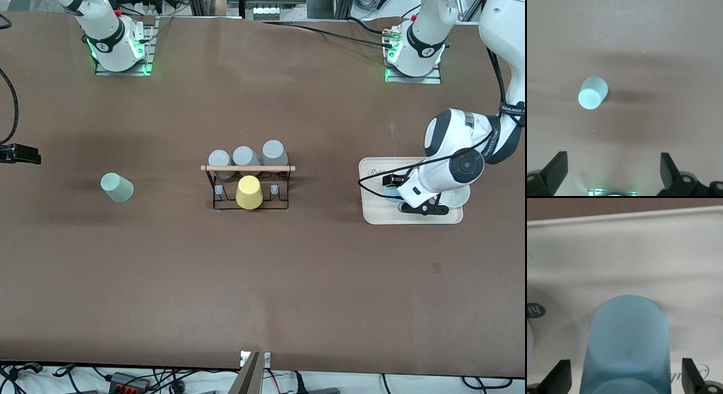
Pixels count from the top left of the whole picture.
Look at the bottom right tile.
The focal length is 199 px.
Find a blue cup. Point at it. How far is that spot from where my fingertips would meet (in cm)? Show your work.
Where the fingertips would meet: pixel (627, 363), depth: about 16.4 cm
Blue cup: pixel (627, 350), depth: about 11.9 cm
Forward = object depth - fingertip depth = 11.9 - 16.4 = -4.5 cm
Right of the fingertips: about 0.3 cm
Down from the fingertips: about -2.5 cm
Total distance = sqrt(forward^2 + right^2 + down^2) = sqrt((-4.5)^2 + 0.3^2 + (-2.5)^2) = 5.2 cm
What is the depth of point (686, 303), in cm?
18.5
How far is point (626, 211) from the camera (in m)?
0.158
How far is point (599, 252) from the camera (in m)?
0.167
